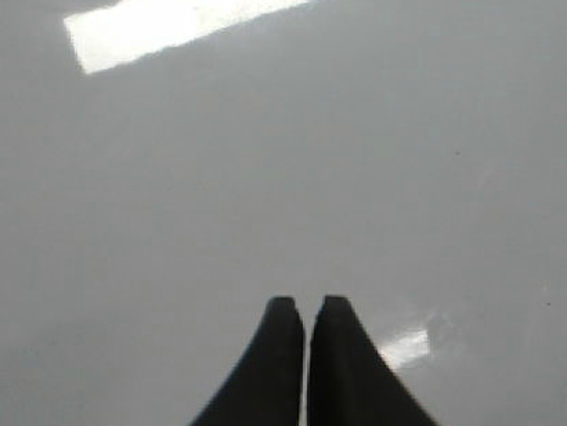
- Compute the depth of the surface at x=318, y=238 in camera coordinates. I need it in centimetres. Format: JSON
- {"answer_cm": 23.7}
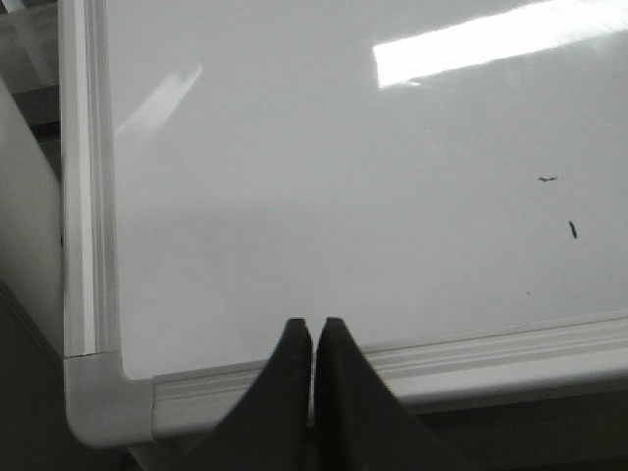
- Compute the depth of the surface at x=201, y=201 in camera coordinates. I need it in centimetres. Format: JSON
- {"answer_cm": 18.5}
